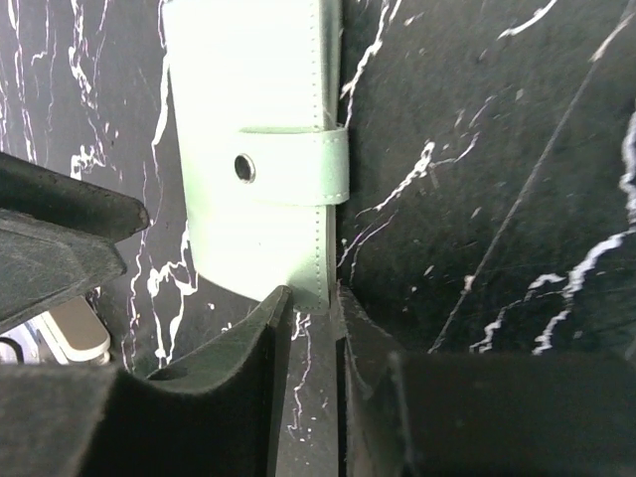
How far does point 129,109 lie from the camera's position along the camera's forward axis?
0.740ft

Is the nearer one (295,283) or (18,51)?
(295,283)

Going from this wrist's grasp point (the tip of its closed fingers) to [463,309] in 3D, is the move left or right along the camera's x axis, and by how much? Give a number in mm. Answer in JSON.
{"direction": "right", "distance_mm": 45}

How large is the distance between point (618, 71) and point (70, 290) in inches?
6.37

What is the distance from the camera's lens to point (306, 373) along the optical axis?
0.176 metres

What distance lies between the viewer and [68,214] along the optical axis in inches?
7.28

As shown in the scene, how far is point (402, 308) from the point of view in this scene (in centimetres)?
13.7

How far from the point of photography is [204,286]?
0.215m

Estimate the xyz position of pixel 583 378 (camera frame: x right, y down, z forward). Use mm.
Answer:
(20, 11, 32)

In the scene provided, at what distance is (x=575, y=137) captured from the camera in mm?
94

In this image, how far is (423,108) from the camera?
0.117m

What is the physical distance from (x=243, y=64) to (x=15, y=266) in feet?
0.312

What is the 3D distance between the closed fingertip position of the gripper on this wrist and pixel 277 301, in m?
0.029

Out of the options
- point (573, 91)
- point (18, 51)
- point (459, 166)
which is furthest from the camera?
point (18, 51)

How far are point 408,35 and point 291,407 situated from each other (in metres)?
0.153

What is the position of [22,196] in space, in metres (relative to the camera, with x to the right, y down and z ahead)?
(-0.120, -0.017, 0.178)

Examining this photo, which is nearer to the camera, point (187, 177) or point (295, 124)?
point (295, 124)

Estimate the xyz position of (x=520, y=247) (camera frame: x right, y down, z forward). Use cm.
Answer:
(5.1, 0.2, 10.7)

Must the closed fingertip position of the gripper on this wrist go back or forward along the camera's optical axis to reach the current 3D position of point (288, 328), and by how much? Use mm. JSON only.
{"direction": "back", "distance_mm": 20}

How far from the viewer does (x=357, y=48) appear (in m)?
0.127

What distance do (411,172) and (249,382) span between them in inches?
3.06

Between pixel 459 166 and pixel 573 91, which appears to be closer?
pixel 573 91

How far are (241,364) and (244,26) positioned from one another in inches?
4.04

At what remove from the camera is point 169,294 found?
24.2 centimetres

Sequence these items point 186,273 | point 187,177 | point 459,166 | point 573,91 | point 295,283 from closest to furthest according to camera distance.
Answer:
1. point 573,91
2. point 459,166
3. point 295,283
4. point 187,177
5. point 186,273

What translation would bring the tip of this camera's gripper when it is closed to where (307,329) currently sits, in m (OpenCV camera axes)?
(-0.001, 0.017, 0.020)

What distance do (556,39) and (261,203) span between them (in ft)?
0.313
